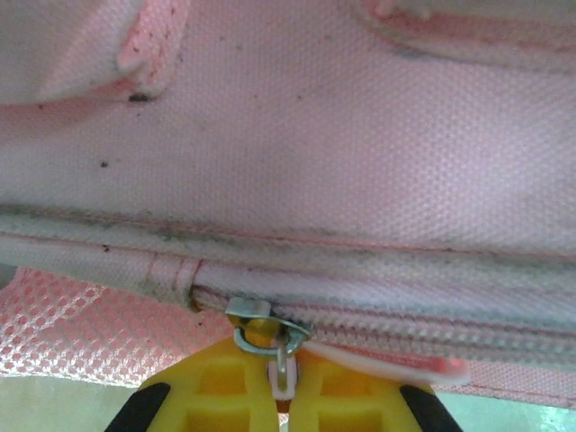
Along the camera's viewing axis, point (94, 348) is 10 cm out.
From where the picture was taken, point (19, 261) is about 7 cm away.
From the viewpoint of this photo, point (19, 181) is 7 cm away.
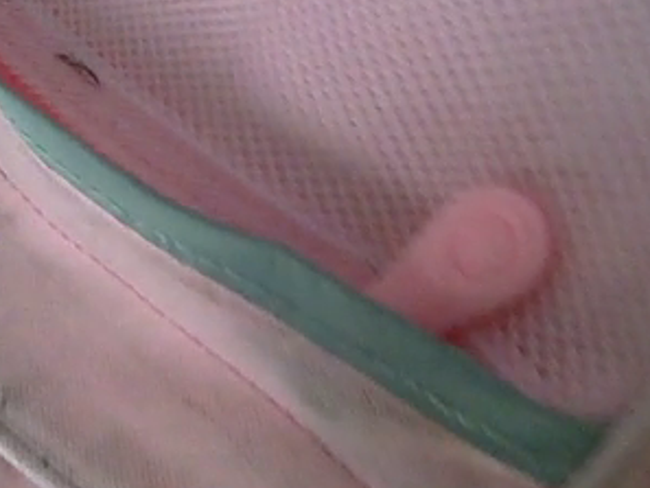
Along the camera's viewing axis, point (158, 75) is 14 cm out.
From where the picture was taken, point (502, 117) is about 11 cm away.
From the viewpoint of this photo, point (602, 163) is 11 cm away.
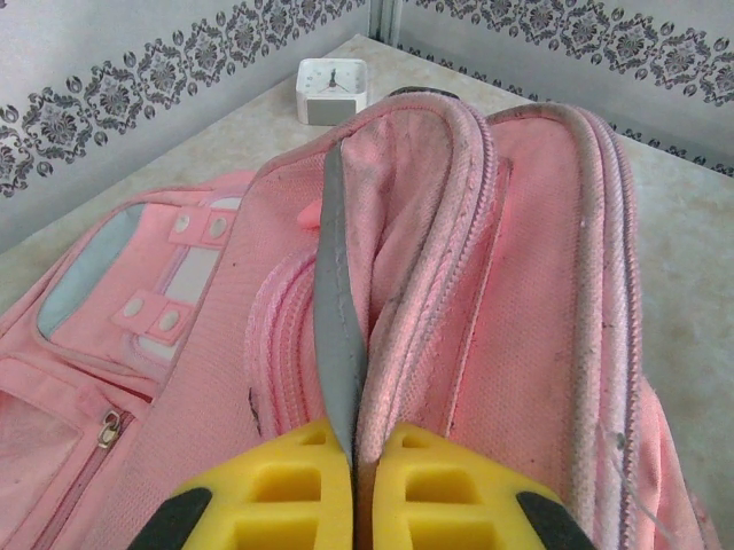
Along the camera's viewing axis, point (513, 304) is 11 cm out.
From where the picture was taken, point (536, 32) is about 62 cm away.
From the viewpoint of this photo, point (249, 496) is 7 cm away.
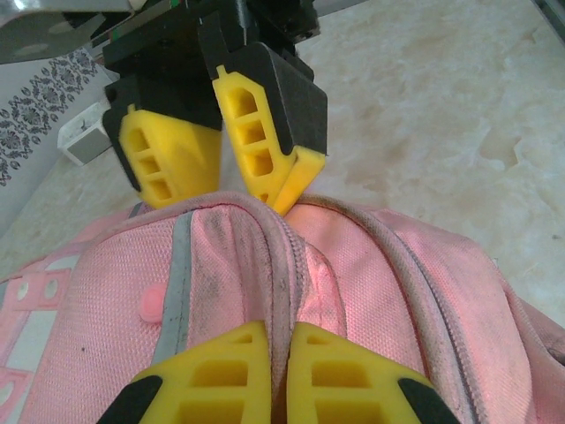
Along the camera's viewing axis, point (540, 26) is 34 cm out.
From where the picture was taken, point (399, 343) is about 10 cm away.
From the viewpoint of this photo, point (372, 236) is 12 cm away.
